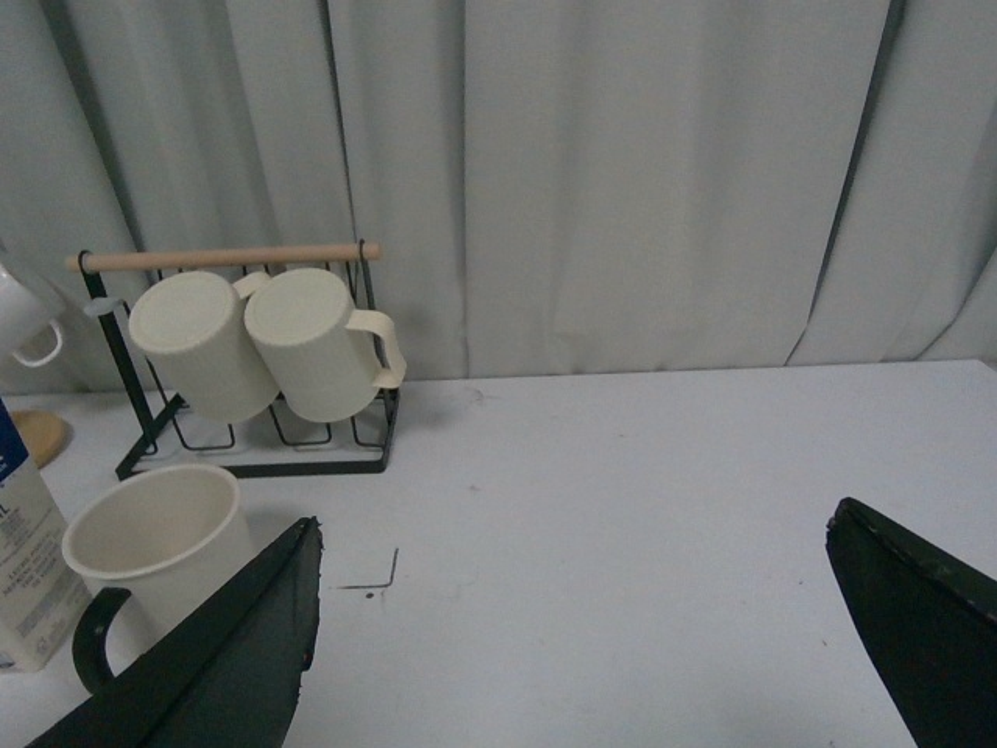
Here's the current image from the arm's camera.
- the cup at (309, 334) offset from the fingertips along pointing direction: 31 cm
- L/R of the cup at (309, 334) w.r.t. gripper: Left
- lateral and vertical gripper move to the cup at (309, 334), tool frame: Left by 14 cm, down by 12 cm
